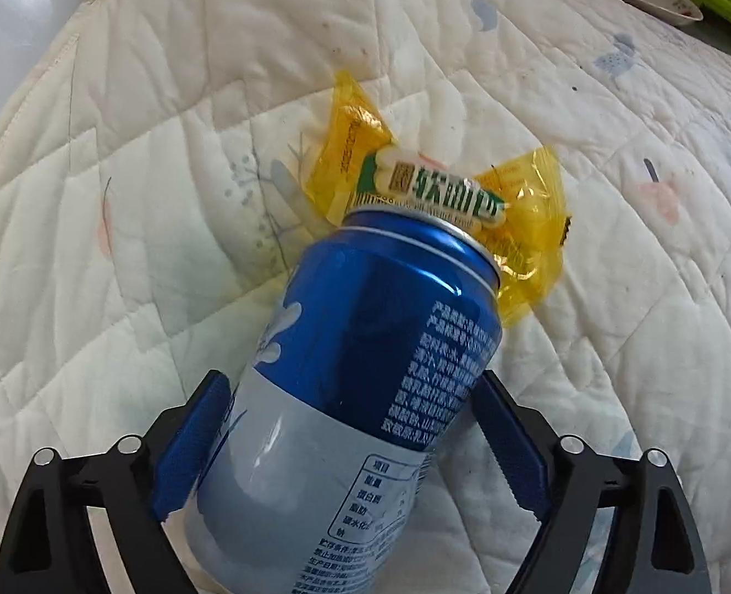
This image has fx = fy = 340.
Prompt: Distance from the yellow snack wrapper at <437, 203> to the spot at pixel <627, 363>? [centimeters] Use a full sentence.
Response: The distance of the spot at pixel <627, 363> from the yellow snack wrapper at <437, 203> is about 10 centimetres.

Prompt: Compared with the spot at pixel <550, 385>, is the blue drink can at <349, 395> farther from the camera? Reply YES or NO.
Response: NO

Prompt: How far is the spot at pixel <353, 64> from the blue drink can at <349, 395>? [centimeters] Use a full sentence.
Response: Measured in 3D, the distance from the spot at pixel <353, 64> to the blue drink can at <349, 395> is 12 centimetres.

